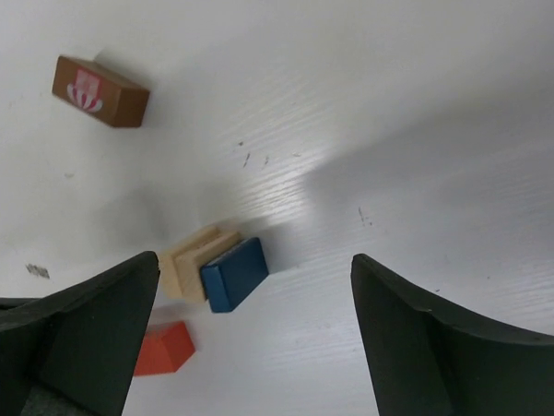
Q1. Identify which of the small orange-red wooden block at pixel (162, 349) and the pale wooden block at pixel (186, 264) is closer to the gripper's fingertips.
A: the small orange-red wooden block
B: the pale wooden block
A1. B

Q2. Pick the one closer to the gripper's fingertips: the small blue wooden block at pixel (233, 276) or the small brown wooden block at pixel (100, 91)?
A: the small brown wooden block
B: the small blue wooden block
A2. B

